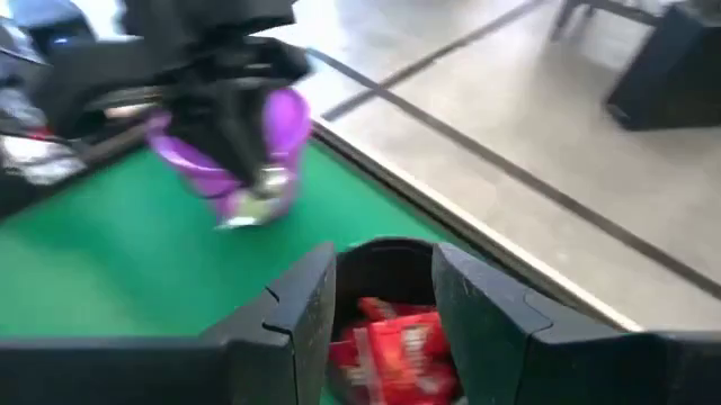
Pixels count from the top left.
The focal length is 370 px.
Looking down the gripper's axis, the fingertips are behind the black cup at (389,264) by 21 centimetres.
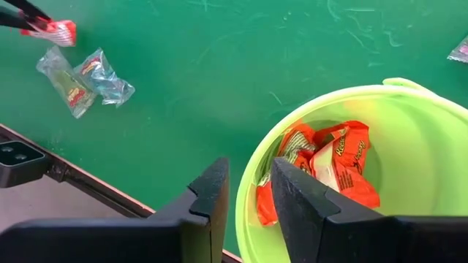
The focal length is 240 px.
Looking down the gripper's axis, the fingertips are behind the lime-green cup at (409,125) by 5 centimetres.
